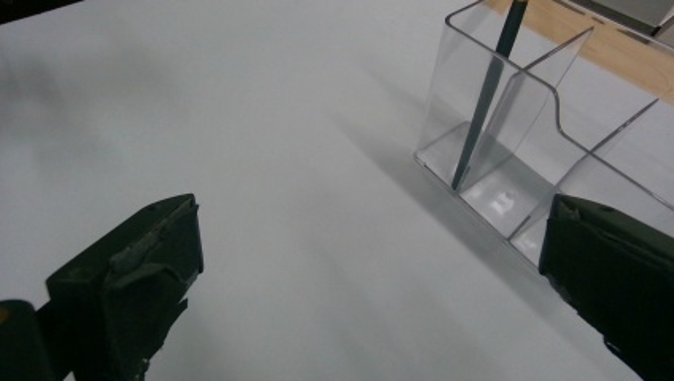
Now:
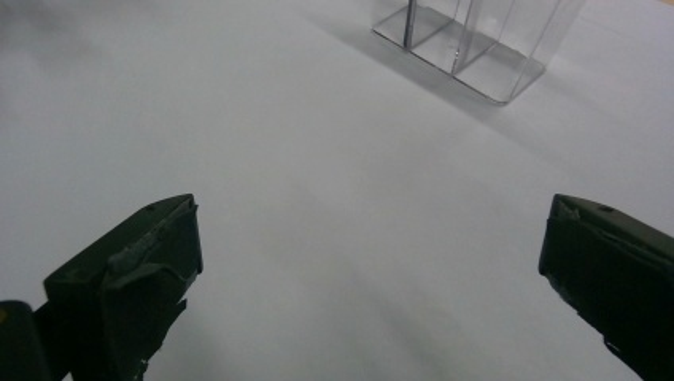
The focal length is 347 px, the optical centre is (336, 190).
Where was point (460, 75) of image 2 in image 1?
[518, 240]
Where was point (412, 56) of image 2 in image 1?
[462, 203]
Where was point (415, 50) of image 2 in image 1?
[466, 194]
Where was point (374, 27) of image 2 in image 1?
[418, 152]
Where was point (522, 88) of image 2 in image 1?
hidden
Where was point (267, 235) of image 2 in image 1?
out of view
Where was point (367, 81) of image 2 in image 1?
[405, 234]
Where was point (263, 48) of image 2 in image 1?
[285, 167]
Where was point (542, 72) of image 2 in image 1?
hidden
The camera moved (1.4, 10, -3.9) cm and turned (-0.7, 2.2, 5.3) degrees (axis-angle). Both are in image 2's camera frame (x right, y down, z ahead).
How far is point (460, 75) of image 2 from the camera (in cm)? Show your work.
Same point in image 1: (518, 240)
Lens distortion: small
With the camera's turn undone = (518, 240) rotated by (0.7, -2.2, -5.3) degrees = (505, 219)
Parallax in y = 219 - 75 = 144 px
Pixels from centre = 219 - 190 = 29 px
Depth = (focal length * move down - pixels from centre * move ahead) / parallax = (347 * 10 - 29 * (-3.9)) / 144 = (3470 - (-113.1)) / 144 = 3583.1 / 144 = 24.9 cm
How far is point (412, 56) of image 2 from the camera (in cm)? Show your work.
Same point in image 1: (462, 203)
Lens distortion: small
With the camera's turn undone = (462, 203) rotated by (0.7, -2.2, -5.3) degrees = (448, 188)
Parallax in y = 188 - 56 = 132 px
Pixels from centre = 188 - 190 = -2 px
Depth = (focal length * move down - pixels from centre * move ahead) / parallax = (347 * 10 - (-2) * (-3.9)) / 132 = (3470 - 7.8) / 132 = 3462.2 / 132 = 26.2 cm
